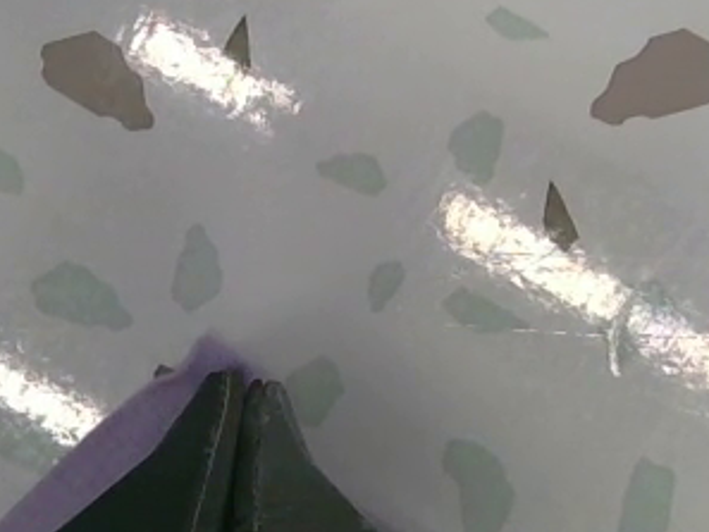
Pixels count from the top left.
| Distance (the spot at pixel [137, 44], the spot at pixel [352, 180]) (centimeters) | 4 |
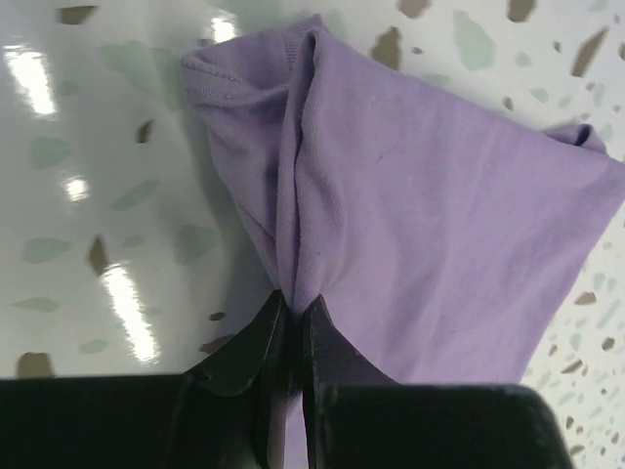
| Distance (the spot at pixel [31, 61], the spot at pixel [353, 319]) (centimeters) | 16 |
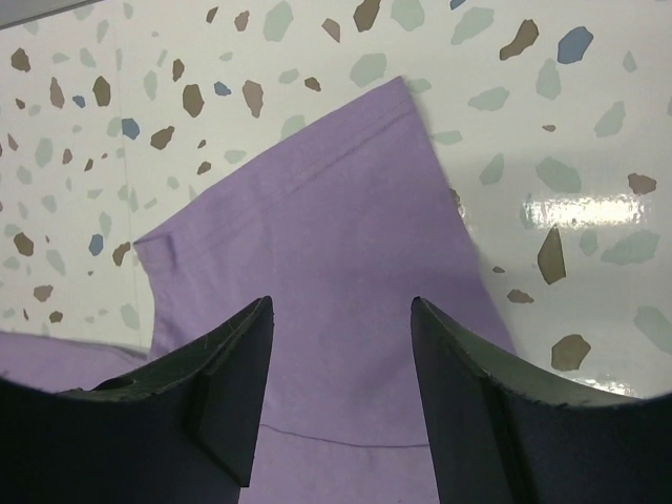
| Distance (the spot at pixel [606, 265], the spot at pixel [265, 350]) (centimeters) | 15 |
